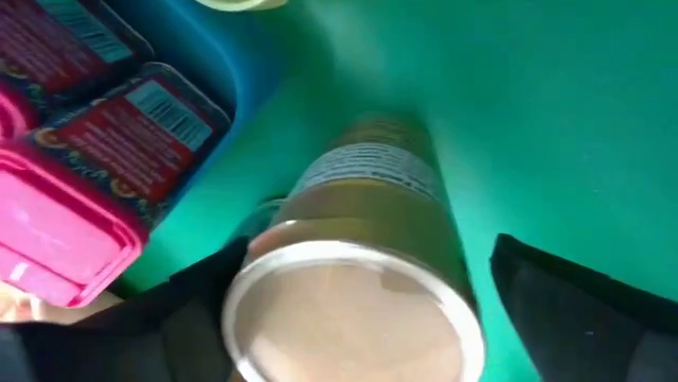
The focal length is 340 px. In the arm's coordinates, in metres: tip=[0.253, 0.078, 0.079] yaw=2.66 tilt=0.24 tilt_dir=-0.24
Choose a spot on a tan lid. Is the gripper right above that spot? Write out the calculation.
Tan lid: at (342, 314)
Where the gripper would land: (373, 254)
Offset right in the image ≈ -0.001 m
Offset up in the image ≈ 0.008 m, after correcting for the viewing angle (in raw pixels, the point is below the landing spot)
Image right, in the arm's axes = (cos(yaw), sin(yaw)) = (cos(2.66), sin(2.66)) = (-0.886, 0.463)
Image up, in the arm's axes = (-sin(yaw), cos(yaw)) = (-0.463, -0.886)
Move = offset right × image right + offset up × image up = -0.001 × (-0.886, 0.463) + 0.008 × (-0.463, -0.886) = (-0.003, -0.008) m
New position = tip + move = (0.253, 0.078) + (-0.003, -0.008) = (0.250, 0.070) m
Distance to move = √((-0.003)² + (-0.008)²) = 0.009 m
Lined up (within 0.02 m)? 0.009 < 0.02, so yes
